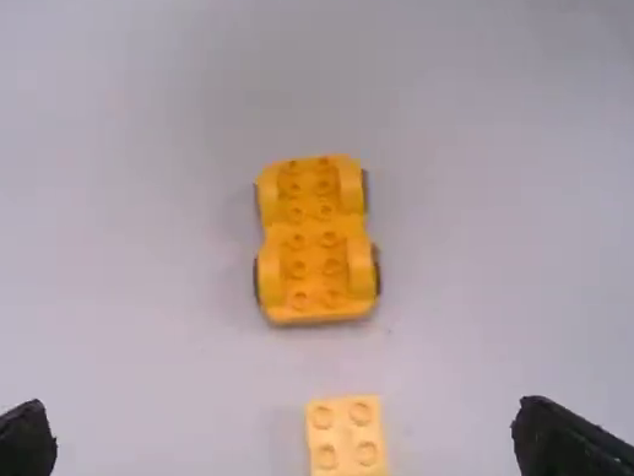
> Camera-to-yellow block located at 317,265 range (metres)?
0.235
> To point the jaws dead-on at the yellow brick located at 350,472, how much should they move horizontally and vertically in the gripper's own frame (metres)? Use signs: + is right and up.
(+0.027, -0.092)
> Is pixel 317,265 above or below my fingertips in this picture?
Above.
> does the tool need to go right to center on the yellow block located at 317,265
Yes.
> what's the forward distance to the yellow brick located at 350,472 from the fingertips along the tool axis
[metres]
0.063
